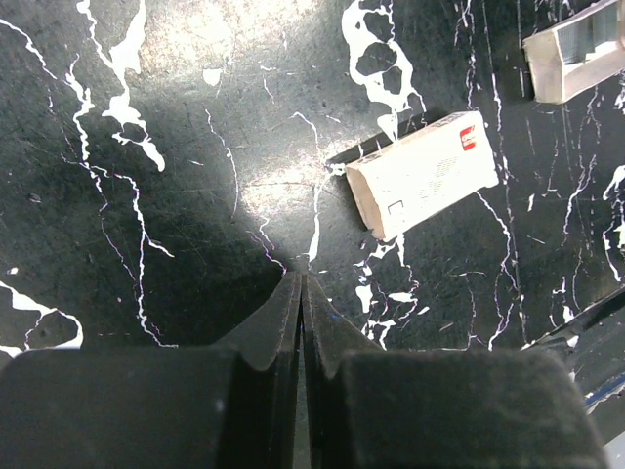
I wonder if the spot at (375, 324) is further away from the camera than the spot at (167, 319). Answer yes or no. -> Yes
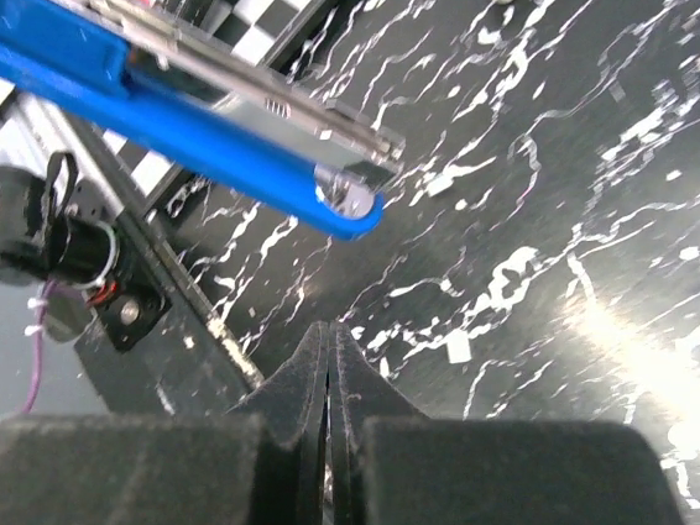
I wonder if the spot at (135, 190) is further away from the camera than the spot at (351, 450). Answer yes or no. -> Yes
